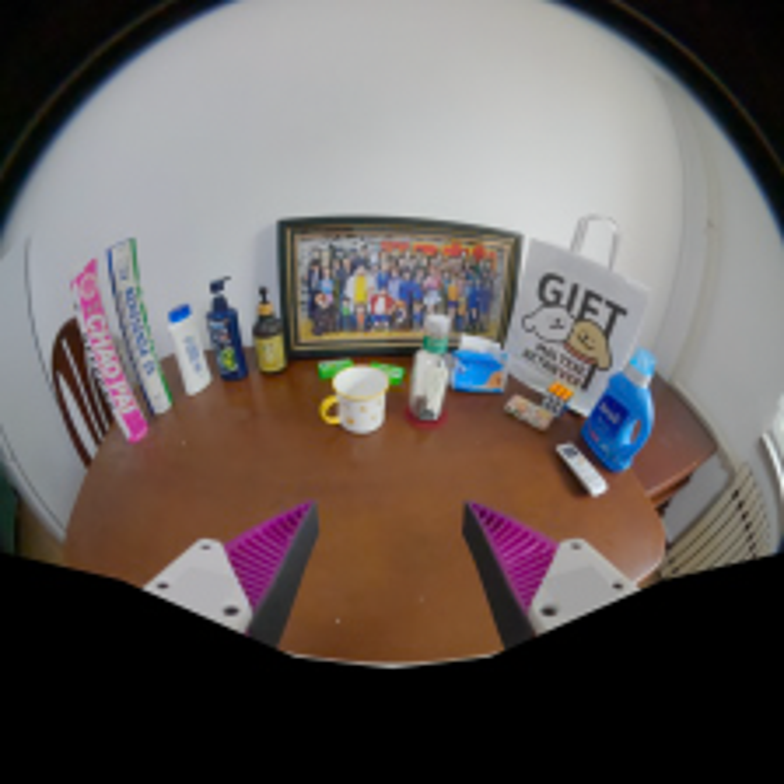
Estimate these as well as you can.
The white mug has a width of 10 centimetres.
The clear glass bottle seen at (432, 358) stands 20 centimetres high.
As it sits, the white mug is 9 centimetres tall.
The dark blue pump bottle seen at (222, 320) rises 22 centimetres from the table.
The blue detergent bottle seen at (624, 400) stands 22 centimetres high.
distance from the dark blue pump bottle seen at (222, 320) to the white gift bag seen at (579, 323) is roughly 76 centimetres
